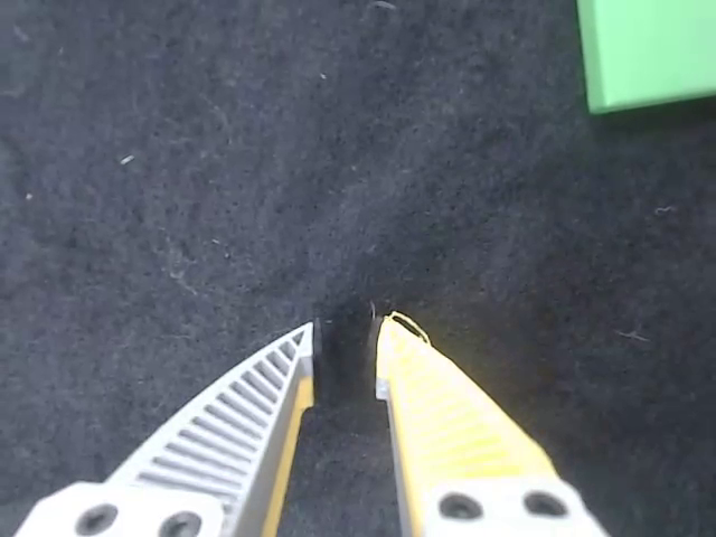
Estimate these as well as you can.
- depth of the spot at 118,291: 0.126 m.
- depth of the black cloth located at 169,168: 0.120 m.
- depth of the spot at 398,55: 0.114 m.
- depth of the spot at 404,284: 0.123 m.
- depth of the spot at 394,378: 0.107 m.
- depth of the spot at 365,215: 0.120 m.
